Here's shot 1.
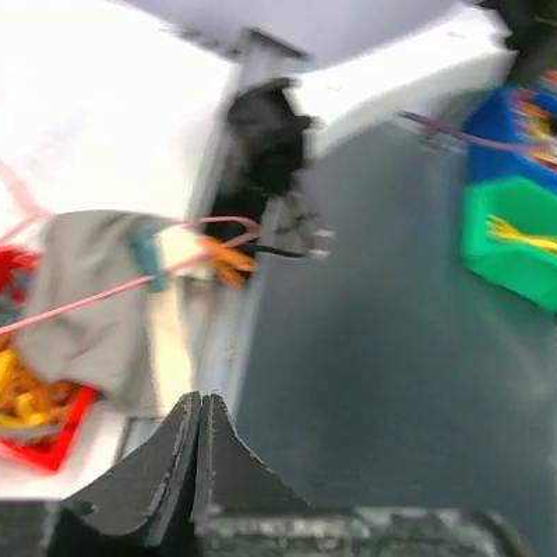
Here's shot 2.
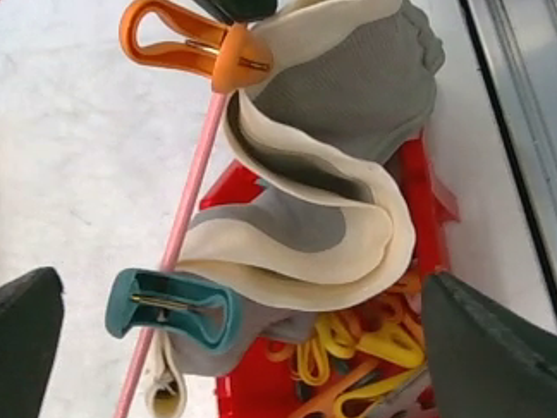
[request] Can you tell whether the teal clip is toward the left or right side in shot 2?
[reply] Left
